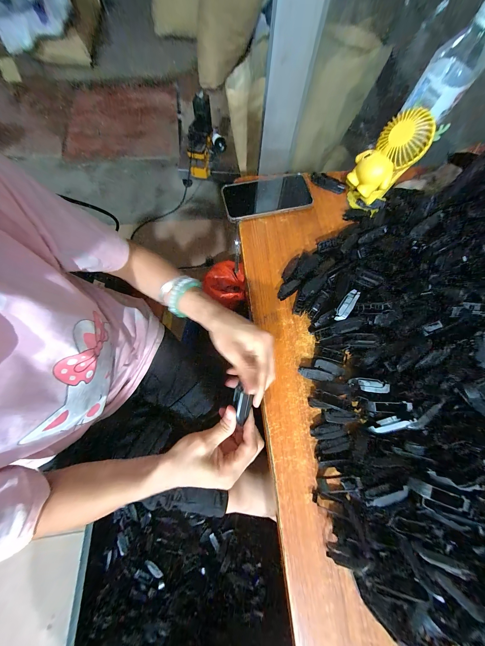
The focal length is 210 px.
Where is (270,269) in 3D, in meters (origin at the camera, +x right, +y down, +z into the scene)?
(0.050, -0.094, 0.364)

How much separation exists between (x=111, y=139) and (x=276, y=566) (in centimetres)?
219.5

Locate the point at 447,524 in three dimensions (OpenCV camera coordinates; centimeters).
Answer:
(22.6, 22.3, 22.8)

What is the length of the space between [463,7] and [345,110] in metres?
0.266

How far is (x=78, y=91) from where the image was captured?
1.382 meters

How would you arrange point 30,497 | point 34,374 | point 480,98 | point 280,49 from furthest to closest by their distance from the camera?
point 480,98 > point 280,49 > point 30,497 > point 34,374

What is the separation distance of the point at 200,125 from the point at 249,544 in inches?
61.57

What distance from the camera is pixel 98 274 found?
20.50 inches

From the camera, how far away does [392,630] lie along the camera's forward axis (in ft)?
0.718

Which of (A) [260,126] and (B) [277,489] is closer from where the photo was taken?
(B) [277,489]

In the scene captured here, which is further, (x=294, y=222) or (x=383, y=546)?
(x=294, y=222)

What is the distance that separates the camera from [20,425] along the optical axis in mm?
200

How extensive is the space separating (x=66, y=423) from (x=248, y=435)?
0.762 feet

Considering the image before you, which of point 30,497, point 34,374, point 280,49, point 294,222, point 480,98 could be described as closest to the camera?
point 34,374

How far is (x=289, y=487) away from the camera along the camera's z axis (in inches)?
10.93

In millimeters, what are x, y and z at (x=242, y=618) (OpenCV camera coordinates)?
(0, 739, 515)

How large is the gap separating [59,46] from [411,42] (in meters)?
2.004

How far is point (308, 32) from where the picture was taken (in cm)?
41.6

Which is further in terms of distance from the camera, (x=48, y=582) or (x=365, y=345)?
(x=48, y=582)

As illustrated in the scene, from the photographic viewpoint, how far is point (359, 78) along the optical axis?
52.0 cm

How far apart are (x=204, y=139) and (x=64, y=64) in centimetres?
128.4

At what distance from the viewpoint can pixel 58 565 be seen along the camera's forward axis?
0.712 meters

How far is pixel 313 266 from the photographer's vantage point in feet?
1.153
